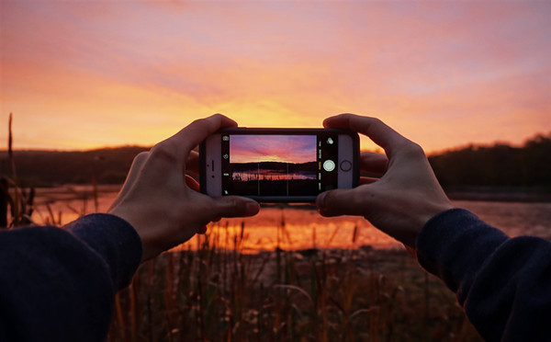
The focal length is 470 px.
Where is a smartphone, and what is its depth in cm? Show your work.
Position in the image: (278, 163)
Opposite edges: (201, 165), (357, 161)
Size in the image = √((357 − 201)² + (165 − 161)²) = 156 px
Real size ≈ 14.1 cm
Depth = focal length × real size / size in the image = 470 × 14.1 / 156 = 42.5 cm
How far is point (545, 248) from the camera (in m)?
0.260
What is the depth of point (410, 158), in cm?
36.2
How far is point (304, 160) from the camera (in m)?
0.429
